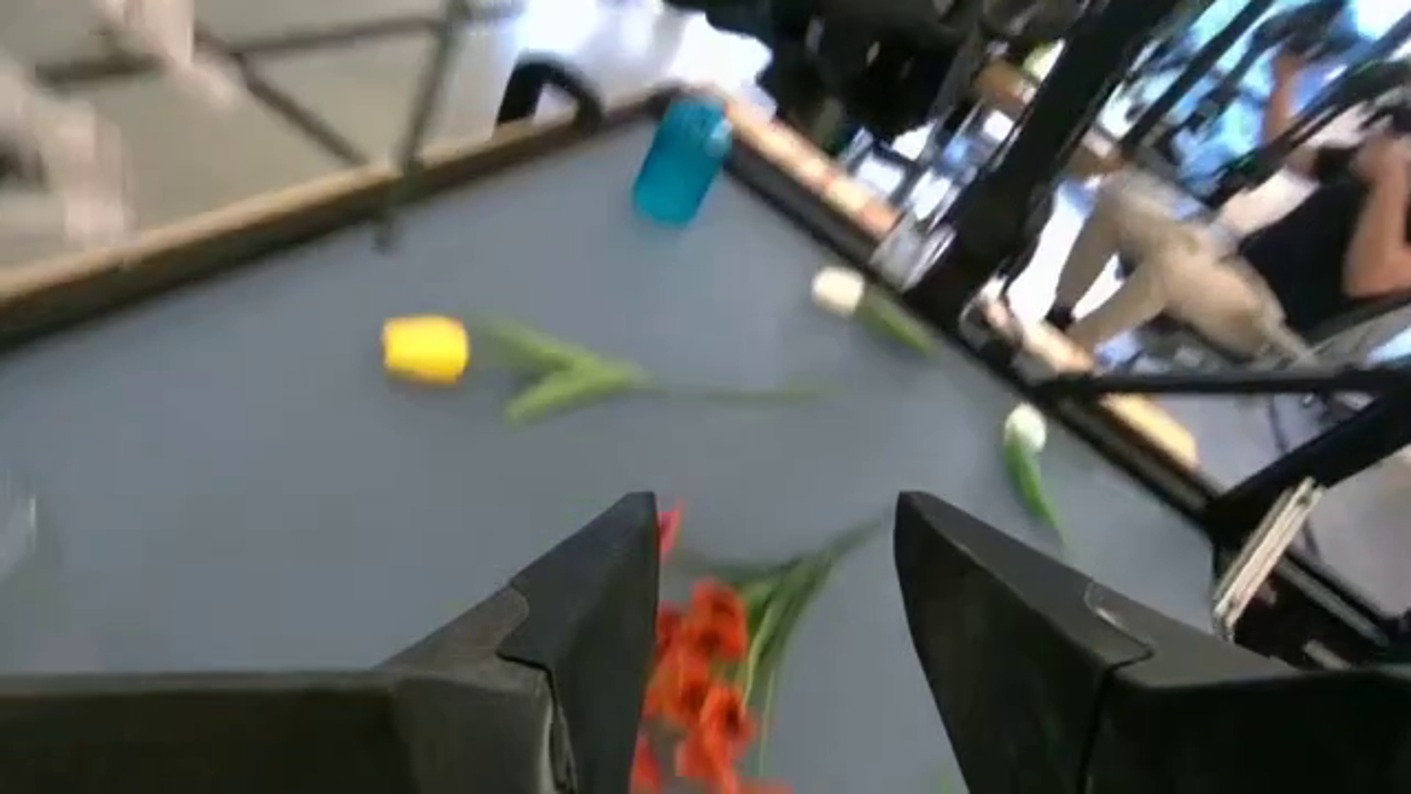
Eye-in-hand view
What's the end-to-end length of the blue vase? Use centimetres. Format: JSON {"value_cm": 11.9}
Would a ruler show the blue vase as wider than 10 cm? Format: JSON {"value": false}
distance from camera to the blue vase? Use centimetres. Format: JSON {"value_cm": 62.3}
